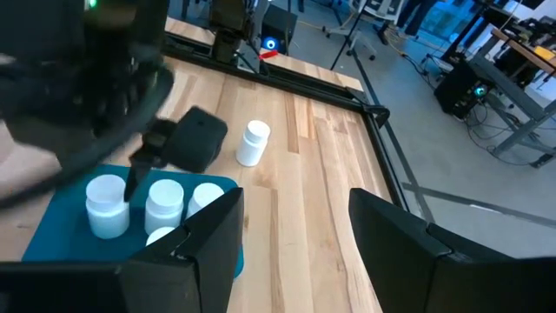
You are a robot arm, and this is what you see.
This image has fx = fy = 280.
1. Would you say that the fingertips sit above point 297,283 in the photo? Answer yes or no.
yes
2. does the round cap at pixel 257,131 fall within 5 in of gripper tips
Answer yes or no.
no
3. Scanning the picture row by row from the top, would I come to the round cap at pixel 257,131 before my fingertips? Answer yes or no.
yes
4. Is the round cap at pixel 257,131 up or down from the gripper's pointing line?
down
